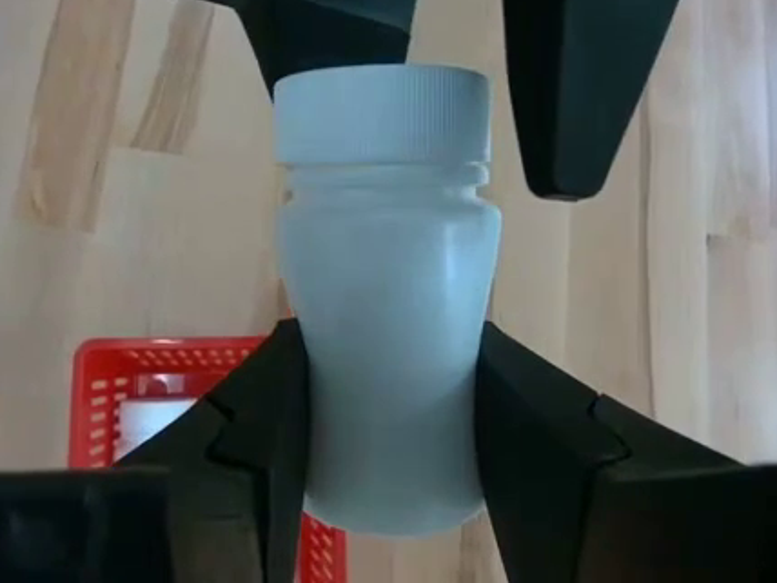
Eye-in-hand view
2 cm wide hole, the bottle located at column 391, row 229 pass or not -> No.
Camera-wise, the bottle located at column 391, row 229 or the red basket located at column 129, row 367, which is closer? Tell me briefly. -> the bottle
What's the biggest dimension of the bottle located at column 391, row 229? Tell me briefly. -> Around 7.1 cm, longest side.
